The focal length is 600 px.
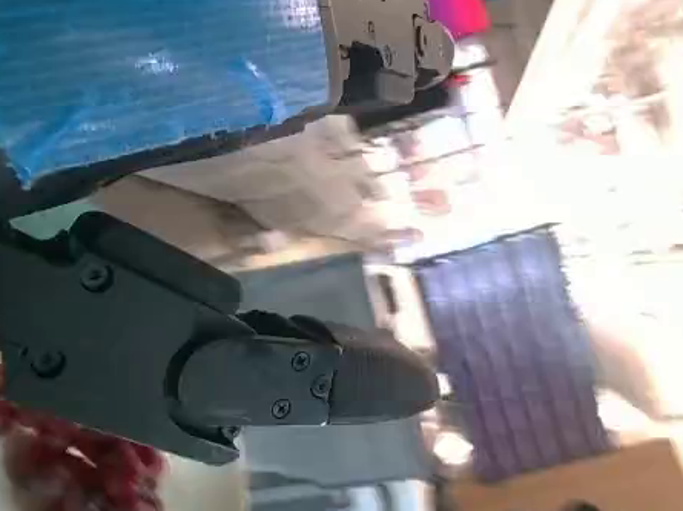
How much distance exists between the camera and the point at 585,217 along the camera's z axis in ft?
16.206

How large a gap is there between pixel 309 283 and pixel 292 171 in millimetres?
1546

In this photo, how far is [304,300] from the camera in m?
1.268

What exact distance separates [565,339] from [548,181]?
3.840 m

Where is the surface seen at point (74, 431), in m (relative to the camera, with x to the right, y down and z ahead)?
(-0.131, 0.087, 0.295)

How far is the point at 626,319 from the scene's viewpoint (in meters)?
5.158

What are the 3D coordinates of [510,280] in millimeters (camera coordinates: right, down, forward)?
(377, 55, 1339)

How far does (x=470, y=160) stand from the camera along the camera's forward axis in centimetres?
478.6

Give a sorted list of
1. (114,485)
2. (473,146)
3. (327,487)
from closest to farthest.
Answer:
(114,485) < (327,487) < (473,146)

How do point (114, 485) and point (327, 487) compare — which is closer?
point (114, 485)

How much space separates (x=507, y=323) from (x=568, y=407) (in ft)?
0.809

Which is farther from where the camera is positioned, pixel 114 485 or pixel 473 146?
pixel 473 146

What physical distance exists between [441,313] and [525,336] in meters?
0.195

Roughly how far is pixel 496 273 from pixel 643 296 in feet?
14.242

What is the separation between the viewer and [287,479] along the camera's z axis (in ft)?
4.211

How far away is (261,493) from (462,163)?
386.5 centimetres

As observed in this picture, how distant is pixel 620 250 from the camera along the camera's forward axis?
4971 millimetres

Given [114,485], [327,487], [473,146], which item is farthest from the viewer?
[473,146]

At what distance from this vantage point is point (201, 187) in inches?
106.25

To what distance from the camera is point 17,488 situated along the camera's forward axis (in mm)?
283

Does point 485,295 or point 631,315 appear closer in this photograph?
point 485,295

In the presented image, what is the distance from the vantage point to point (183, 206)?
2520 mm

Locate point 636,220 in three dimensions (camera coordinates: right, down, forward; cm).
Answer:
(241.4, -28.9, 488.2)
